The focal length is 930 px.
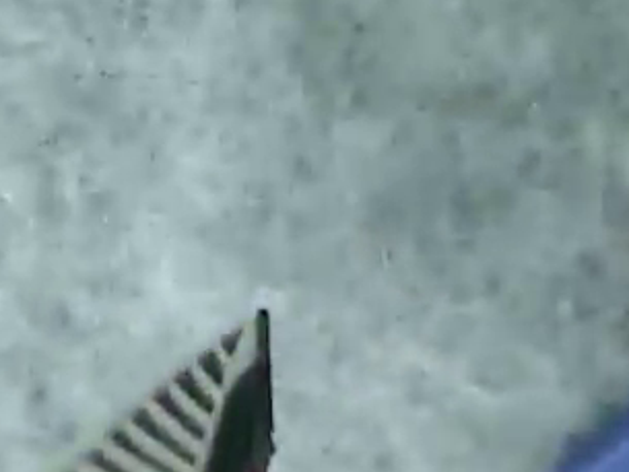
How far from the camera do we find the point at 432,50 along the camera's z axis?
14.0 cm

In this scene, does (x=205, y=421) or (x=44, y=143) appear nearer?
(x=205, y=421)

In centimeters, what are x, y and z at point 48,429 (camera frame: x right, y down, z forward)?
(-4.2, 3.1, 15.3)

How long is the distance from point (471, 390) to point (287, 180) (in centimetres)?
4.4

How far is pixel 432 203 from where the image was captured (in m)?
0.14

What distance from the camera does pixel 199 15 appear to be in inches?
5.57

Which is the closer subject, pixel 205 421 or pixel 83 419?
pixel 205 421

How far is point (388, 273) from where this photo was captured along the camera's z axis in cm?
14.5

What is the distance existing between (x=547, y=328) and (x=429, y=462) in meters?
0.03

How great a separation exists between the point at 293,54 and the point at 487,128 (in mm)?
32

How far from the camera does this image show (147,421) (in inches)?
4.15

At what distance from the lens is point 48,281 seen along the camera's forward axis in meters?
0.15

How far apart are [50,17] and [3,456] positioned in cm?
7.0

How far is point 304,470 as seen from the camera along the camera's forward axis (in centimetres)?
15.0

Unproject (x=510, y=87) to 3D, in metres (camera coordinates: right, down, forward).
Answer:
(0.030, -0.023, 0.140)

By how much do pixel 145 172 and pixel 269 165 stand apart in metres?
0.02

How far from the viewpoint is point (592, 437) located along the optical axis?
0.15 m

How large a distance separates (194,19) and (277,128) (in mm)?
20

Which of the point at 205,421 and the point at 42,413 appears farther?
the point at 42,413

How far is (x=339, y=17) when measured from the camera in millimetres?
140

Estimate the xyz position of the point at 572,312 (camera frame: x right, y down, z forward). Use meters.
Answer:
(0.040, 0.012, 0.143)
